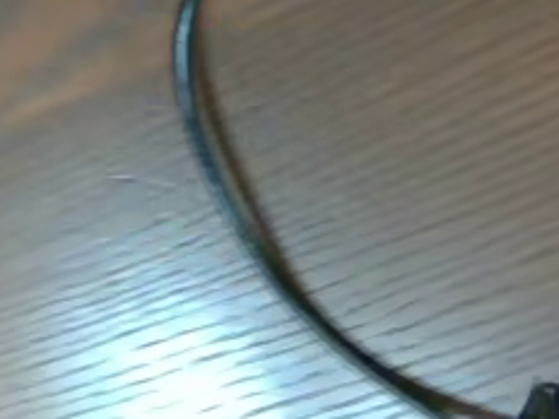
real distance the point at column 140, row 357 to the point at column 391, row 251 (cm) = 8
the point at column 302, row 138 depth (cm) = 23
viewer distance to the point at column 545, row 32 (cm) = 22
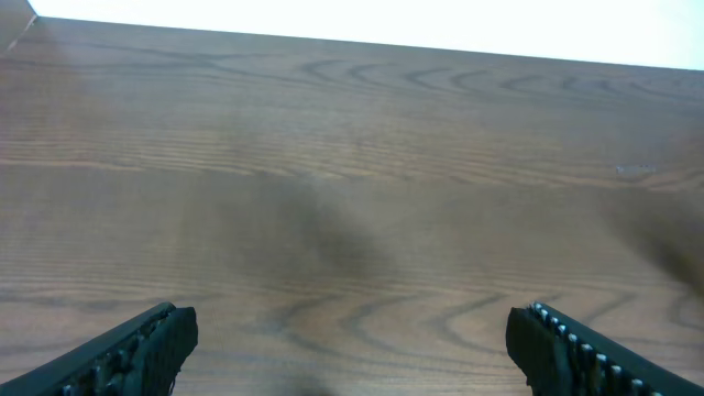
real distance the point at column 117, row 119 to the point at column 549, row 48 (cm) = 84
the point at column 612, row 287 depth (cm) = 50
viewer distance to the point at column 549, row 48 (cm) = 76
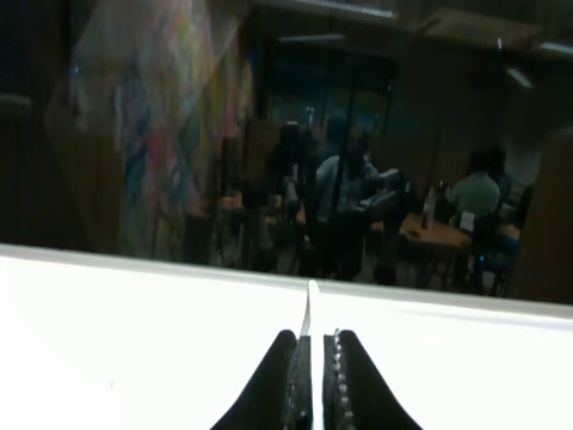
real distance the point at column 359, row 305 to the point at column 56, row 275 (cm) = 50
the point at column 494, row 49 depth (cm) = 74
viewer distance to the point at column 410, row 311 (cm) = 66
